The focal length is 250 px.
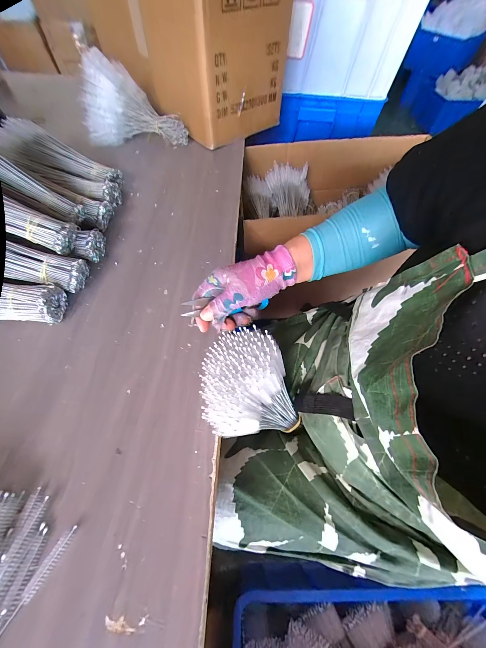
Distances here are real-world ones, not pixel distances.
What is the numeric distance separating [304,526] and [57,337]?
15.53 inches

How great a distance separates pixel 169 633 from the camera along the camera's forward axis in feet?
0.663

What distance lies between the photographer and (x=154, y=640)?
7.86 inches

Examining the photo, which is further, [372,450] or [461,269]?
[372,450]

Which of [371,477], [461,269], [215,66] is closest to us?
[461,269]

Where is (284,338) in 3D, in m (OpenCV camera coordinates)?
(0.071, 0.025, 0.426)

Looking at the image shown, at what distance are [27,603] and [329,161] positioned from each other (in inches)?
37.36

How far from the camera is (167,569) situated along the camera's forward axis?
221 mm

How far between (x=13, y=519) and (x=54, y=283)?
269mm

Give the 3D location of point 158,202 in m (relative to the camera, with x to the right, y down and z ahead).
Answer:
(-0.169, -0.244, 0.501)

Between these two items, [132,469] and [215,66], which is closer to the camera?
[132,469]

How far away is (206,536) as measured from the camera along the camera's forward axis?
0.235 metres

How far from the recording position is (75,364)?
0.316m

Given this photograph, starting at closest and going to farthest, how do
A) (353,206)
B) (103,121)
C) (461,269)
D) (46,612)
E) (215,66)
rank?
1. (461,269)
2. (46,612)
3. (353,206)
4. (215,66)
5. (103,121)

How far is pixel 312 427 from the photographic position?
12.84 inches

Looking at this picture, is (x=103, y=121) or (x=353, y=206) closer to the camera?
(x=353, y=206)

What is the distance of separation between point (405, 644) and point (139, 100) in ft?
4.254

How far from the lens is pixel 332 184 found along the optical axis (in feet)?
2.505

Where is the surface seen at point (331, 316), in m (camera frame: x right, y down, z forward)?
(0.140, -0.012, 0.391)

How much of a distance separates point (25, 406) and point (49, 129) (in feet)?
2.471

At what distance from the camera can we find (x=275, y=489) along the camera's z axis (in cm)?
32.1

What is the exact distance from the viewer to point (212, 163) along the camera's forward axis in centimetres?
58.3

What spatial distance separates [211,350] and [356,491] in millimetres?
248
